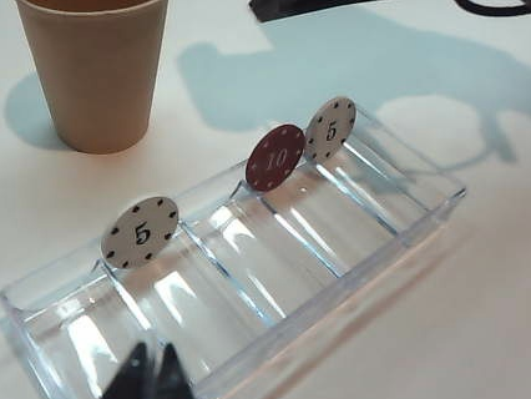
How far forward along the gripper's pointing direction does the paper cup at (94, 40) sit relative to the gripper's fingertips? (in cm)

Roughly 17.1 centimetres ahead of the tips.

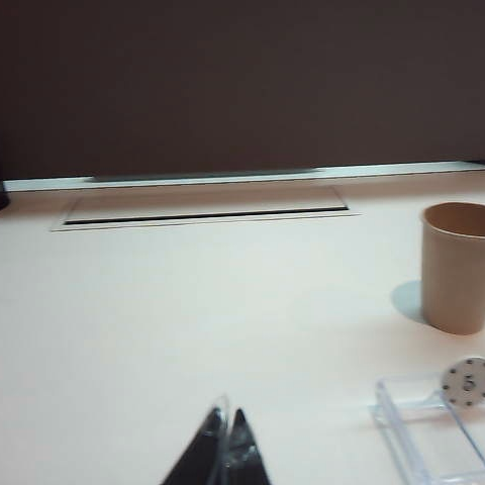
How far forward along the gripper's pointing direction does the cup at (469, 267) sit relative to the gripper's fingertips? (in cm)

Roughly 22.3 centimetres ahead of the tips.

